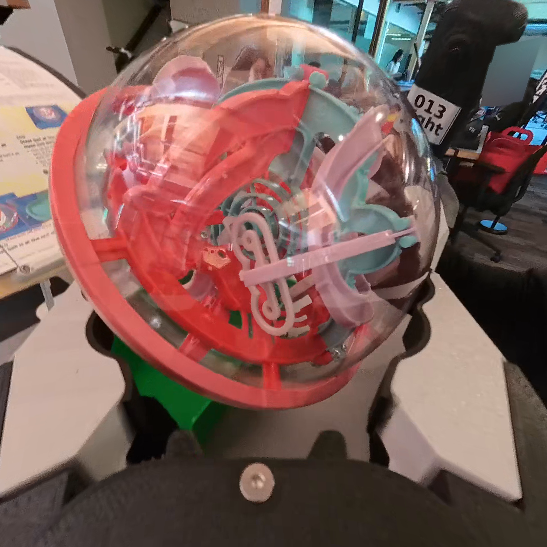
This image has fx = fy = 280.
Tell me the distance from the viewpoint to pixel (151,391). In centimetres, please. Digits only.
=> 40.0
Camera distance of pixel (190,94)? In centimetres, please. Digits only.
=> 9.1
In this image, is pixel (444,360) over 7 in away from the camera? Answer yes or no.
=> no
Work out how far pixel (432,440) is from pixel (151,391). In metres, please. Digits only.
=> 0.427
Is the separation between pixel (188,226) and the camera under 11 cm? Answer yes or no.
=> yes
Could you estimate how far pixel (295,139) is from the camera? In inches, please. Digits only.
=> 3.7
